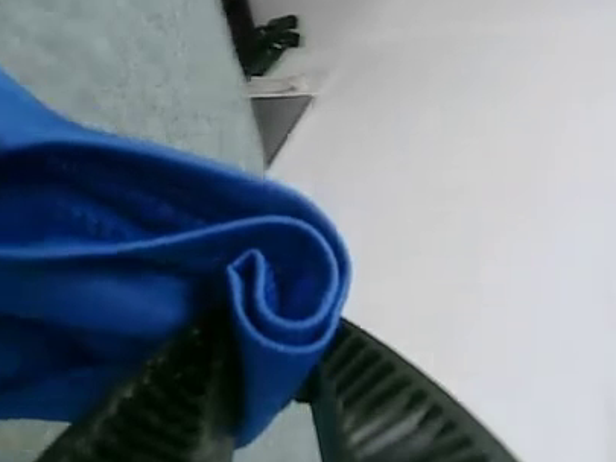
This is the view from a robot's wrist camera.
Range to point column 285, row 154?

Approximately 127.3 centimetres.

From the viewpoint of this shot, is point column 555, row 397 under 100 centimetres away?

yes

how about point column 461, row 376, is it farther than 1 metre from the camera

no

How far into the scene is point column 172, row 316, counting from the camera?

Point column 172, row 316 sits about 13.2 centimetres away.

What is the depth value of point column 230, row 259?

Point column 230, row 259 sits about 13.1 centimetres away.

